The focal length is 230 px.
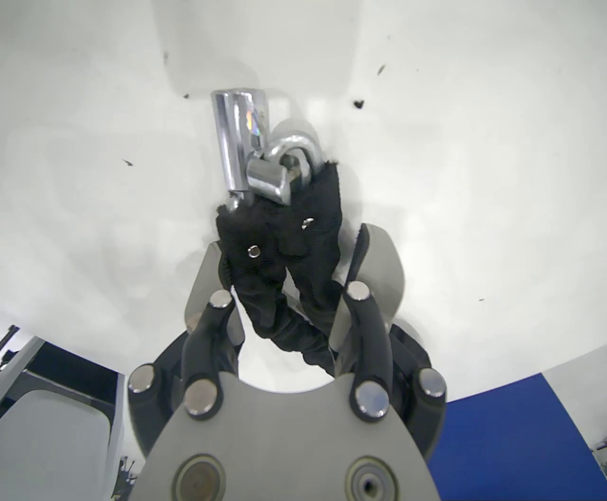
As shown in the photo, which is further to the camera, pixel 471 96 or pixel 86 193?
pixel 86 193

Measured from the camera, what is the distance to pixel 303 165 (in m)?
0.094

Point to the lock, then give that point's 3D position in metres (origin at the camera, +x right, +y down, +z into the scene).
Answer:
(240, 142), at (-0.021, -0.035, 0.080)

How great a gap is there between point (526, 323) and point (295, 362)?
0.700 feet

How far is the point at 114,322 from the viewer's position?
175 millimetres

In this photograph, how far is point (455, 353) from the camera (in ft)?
0.704

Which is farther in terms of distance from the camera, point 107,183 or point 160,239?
point 160,239

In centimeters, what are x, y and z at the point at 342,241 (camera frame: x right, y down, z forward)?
(2.5, 0.1, 12.8)

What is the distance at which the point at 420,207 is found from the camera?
115 millimetres

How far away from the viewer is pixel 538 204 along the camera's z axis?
0.376ft

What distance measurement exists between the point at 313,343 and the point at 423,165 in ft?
0.421

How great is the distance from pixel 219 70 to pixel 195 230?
0.250 ft

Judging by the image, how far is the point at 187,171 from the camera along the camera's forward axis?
0.103m

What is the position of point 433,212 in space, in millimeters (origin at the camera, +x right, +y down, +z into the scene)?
(71, -15, 117)

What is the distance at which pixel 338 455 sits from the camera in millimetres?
48

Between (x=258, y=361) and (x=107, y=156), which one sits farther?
(x=258, y=361)

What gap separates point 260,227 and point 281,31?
0.226 feet

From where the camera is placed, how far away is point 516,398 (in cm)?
30.2
